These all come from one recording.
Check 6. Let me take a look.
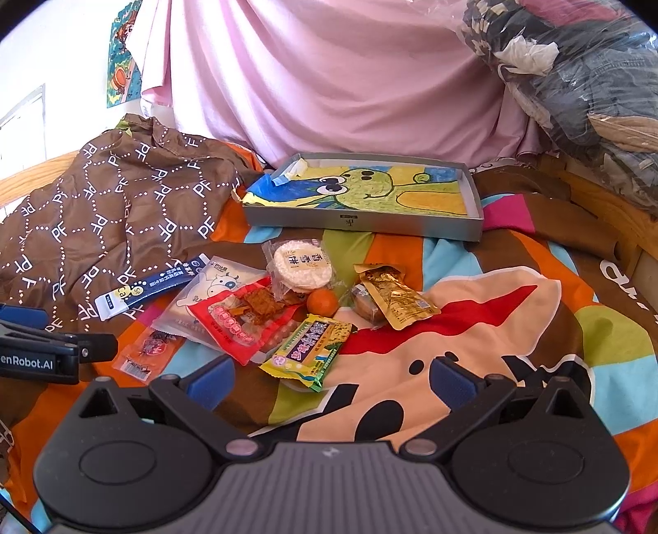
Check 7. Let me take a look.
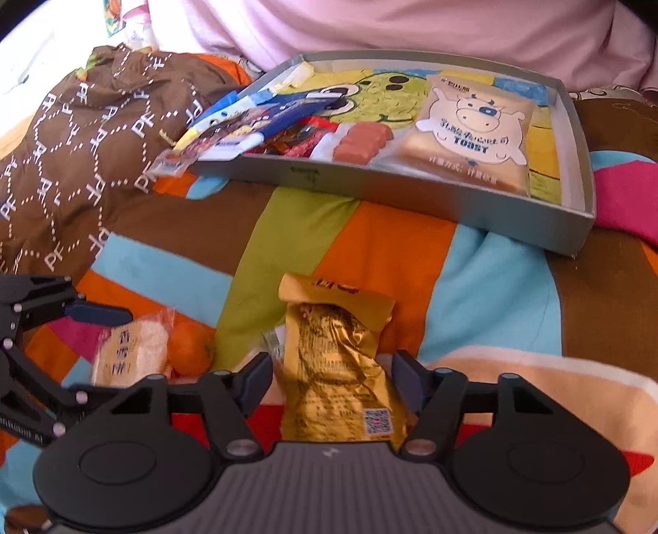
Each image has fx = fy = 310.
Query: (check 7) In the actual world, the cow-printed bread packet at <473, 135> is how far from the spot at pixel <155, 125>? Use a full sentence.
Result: The cow-printed bread packet at <473, 135> and the spot at pixel <155, 125> are 34.1 centimetres apart.
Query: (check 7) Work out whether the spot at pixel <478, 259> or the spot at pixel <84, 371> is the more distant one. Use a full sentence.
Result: Depth comparison of the spot at pixel <478, 259> and the spot at pixel <84, 371>: the farther is the spot at pixel <84, 371>.
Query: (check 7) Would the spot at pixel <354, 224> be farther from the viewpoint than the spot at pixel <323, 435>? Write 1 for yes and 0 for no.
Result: 1
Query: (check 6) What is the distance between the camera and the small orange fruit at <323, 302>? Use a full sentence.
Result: The small orange fruit at <323, 302> has a depth from the camera of 34.7 centimetres.
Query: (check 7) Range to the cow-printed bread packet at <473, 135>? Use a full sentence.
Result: The estimated depth of the cow-printed bread packet at <473, 135> from the camera is 16.4 centimetres.
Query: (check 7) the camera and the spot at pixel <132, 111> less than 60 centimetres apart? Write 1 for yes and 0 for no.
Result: 1
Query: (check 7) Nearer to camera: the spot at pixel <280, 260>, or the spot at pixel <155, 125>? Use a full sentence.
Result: Depth-wise, of the spot at pixel <280, 260> and the spot at pixel <155, 125>, the nearer is the spot at pixel <280, 260>.
